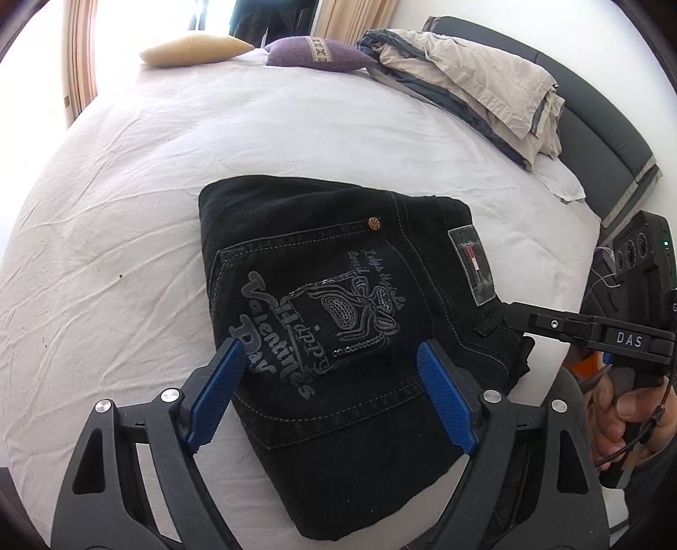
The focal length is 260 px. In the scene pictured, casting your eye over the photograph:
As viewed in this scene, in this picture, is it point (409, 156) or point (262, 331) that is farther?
point (409, 156)

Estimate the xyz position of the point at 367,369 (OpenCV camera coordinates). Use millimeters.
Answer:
(20, 57, 152)

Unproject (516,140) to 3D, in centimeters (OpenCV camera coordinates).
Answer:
(75.5, -55.9, 78.3)

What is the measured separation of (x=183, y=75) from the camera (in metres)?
0.482

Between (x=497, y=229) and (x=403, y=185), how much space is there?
7.01 inches

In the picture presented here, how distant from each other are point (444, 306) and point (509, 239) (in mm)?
270

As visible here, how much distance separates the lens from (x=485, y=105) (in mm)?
771

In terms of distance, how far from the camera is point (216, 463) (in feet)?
0.362

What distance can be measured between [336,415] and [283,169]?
10.10 inches

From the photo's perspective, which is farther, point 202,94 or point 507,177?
point 507,177

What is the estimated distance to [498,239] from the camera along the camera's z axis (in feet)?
1.126

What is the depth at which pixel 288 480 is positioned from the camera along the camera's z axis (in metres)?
0.105

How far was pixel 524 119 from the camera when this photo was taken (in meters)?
0.691

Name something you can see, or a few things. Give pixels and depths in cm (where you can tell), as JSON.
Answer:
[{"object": "headboard", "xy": [600, 126]}, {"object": "crumpled blanket", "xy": [473, 80], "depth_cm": 74.8}, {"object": "bed", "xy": [126, 211], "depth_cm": 18.8}]

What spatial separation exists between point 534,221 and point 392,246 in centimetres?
49.0

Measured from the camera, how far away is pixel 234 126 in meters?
0.325

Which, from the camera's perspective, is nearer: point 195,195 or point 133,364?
point 133,364

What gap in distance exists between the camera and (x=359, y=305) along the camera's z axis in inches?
6.54
